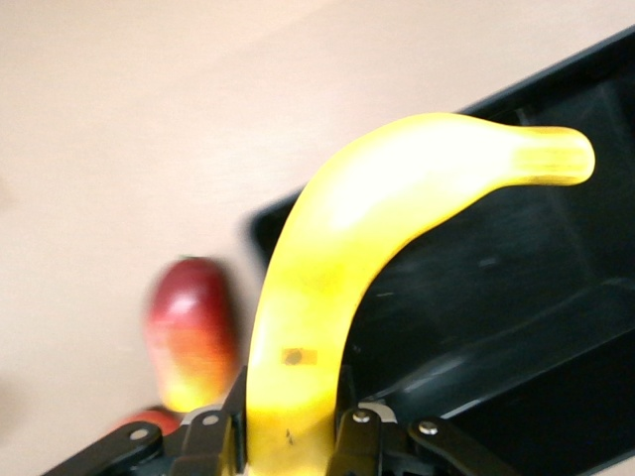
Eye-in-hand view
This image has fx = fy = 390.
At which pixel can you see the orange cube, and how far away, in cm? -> The camera can't see the orange cube from here.
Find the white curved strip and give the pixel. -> I don't see the white curved strip anywhere in the frame.
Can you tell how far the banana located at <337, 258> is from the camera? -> The banana located at <337, 258> lies at roughly 11.6 centimetres from the camera.
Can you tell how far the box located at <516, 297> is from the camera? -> From the lens, the box located at <516, 297> is about 32.9 centimetres away.
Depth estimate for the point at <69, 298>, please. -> The distance from the camera to the point at <69, 298> is 32.4 centimetres.
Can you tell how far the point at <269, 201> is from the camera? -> The estimated depth of the point at <269, 201> from the camera is 31.9 centimetres.
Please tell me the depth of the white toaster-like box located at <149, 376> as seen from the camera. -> I'd need a view that shows the white toaster-like box, and this one doesn't.
